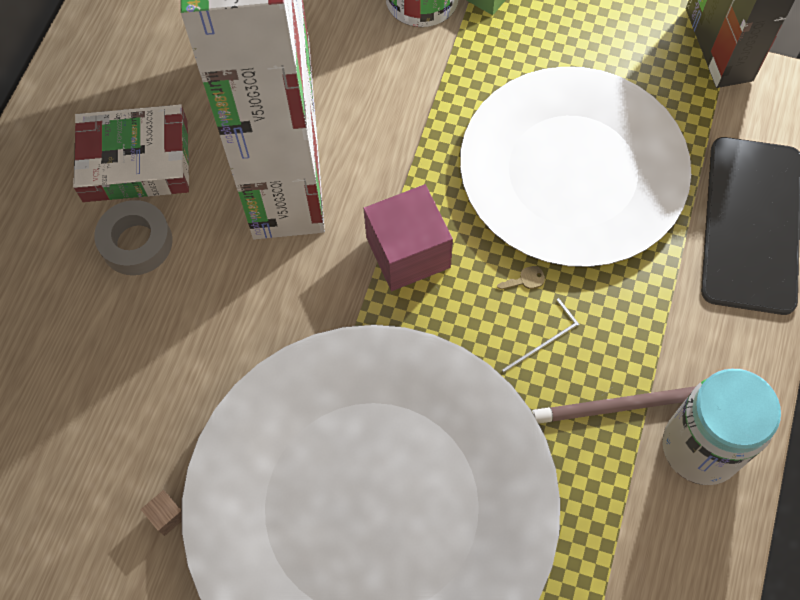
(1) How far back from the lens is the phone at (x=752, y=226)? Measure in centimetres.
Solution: 84.1 centimeters
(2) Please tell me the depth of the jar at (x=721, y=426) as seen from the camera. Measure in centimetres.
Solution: 68.1 centimeters
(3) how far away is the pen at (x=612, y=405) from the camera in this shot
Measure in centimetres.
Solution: 77.8 centimeters
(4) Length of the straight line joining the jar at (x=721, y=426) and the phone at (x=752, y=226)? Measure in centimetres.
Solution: 22.7 centimeters
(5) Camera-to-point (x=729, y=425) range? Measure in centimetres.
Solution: 68.1 centimeters
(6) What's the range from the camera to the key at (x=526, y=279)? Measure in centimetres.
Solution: 82.8 centimeters
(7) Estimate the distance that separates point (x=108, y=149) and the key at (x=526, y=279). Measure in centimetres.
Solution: 35.9 centimeters
